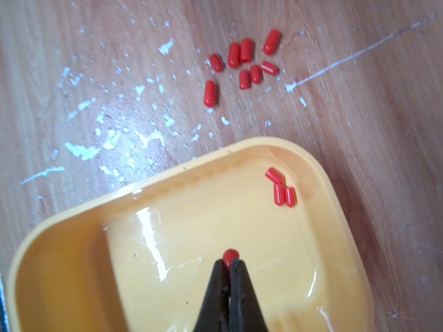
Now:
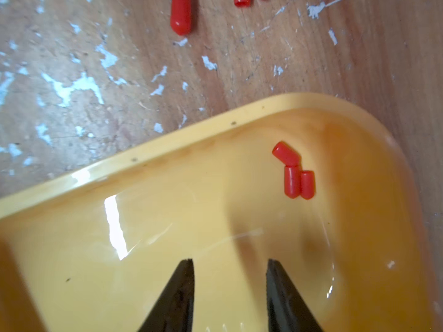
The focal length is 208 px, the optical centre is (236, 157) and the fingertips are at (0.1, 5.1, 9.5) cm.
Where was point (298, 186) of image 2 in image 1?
[283, 197]
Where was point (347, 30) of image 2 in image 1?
[312, 97]
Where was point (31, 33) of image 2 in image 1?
[131, 110]
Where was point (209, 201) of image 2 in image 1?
[225, 207]
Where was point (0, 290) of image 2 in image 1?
[96, 258]
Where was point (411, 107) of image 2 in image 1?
[366, 144]
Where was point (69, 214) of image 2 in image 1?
[140, 212]
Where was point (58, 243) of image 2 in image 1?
[131, 230]
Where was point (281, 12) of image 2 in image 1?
[268, 90]
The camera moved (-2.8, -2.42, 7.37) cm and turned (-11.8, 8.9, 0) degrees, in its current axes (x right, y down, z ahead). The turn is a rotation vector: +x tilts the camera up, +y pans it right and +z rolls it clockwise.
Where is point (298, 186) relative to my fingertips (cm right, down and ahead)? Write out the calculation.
Match in image 1: (283, 197)
Lens distortion: small
With the camera's turn undone = (283, 197) rotated by (11.8, -8.9, 0) degrees = (249, 153)
Disparity in x = 249 - 298 = -49 px
Pixels from centre = 249 - 236 = 13 px
Depth = (focal length * move right - pixels from centre * move ahead) / disparity = (208 * (-2.8) - 13 * 7.37) / (-49) = (-582.4 - 95.81) / (-49) = -678.21 / (-49) = 13.8 cm
Right of the camera = (x - centre x) * depth / focal length = (298 - 236) * 13.8 / 208 = 4.1 cm
Down from the camera = (y - centre y) * depth / focal length = (186 - 157) * 13.8 / 208 = 1.9 cm
Offset = (right, down, depth) - fingertips = (4.1, 1.9, 13.8) - (0.1, 5.1, 9.5) = (4.0, -3.2, 4.3) cm
Would the fingertips close on that exact spot? no
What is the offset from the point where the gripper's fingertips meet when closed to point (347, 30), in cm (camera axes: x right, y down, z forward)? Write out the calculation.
Match in image 1: (312, 97)
Lens distortion: small
With the camera's turn undone = (312, 97) rotated by (11.8, -8.9, 0) degrees = (282, 51)
Disparity in x = 282 - 347 = -65 px
Pixels from centre = 282 - 236 = 46 px
Depth = (focal length * move right - pixels from centre * move ahead) / disparity = (208 * (-2.8) - 46 * 7.37) / (-65) = (-582.4 - 339.02) / (-65) = -921.42 / (-65) = 14.2 cm
Right of the camera: about 7.6 cm
Down from the camera: about -8.1 cm
Offset = (right, down, depth) - fingertips = (7.6, -8.1, 14.2) - (0.1, 5.1, 9.5) = (7.5, -13.2, 4.7) cm
Would the fingertips close on that exact spot? no
